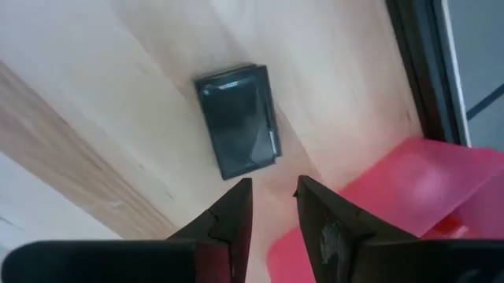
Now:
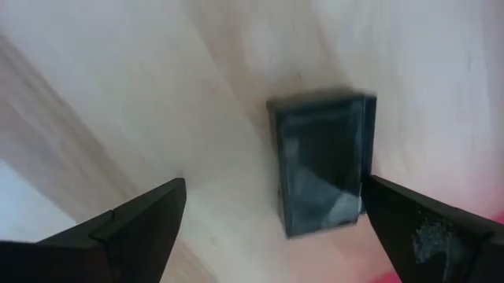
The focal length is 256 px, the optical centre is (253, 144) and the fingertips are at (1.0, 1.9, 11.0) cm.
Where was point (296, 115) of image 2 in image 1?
[211, 85]
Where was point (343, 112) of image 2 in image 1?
[242, 78]
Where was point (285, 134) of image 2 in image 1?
[206, 99]
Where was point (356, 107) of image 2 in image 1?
[252, 74]
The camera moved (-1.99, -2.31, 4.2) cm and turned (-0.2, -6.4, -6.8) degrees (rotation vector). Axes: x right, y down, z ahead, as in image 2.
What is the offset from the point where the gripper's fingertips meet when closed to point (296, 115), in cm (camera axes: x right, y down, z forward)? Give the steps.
Same point in image 1: (211, 85)
Lens distortion: small
Corrected for the turn = (211, 85) rotated by (0.2, 6.4, 6.8) degrees = (247, 82)
Parallax in x = 247 - 296 = -49 px
Pixels from centre = 247 - 253 = -6 px
Depth = (focal length * move right - pixels from centre * move ahead) / parallax = (256 * (-1.99) - (-6) * 4.2) / (-49) = (-509.44 - (-25.2)) / (-49) = -484.24 / (-49) = 9.9 cm
Right of the camera = (x - centre x) * depth / focal length = (296 - 253) * 9.9 / 256 = 1.7 cm
Down from the camera = (y - centre y) * depth / focal length = (115 - 144) * 9.9 / 256 = -1.1 cm
Offset = (right, down, depth) - fingertips = (1.7, -1.1, 9.9) - (1.0, 1.9, 11.0) = (0.7, -3.0, -1.1) cm
Between the fingers? no
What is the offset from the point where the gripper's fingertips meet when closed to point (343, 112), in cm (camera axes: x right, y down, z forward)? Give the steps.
Same point in image 1: (242, 78)
Lens distortion: small
Corrected for the turn = (242, 78) rotated by (0.2, 6.4, 6.8) degrees = (279, 78)
Parallax in x = 279 - 343 = -64 px
Pixels from centre = 279 - 253 = 26 px
Depth = (focal length * move right - pixels from centre * move ahead) / parallax = (256 * (-1.99) - 26 * 4.2) / (-64) = (-509.44 - 109.2) / (-64) = -618.64 / (-64) = 9.7 cm
Right of the camera = (x - centre x) * depth / focal length = (343 - 253) * 9.7 / 256 = 3.4 cm
Down from the camera = (y - centre y) * depth / focal length = (112 - 144) * 9.7 / 256 = -1.2 cm
Offset = (right, down, depth) - fingertips = (3.4, -1.2, 9.7) - (1.0, 1.9, 11.0) = (2.4, -3.1, -1.3) cm
Between the fingers? no
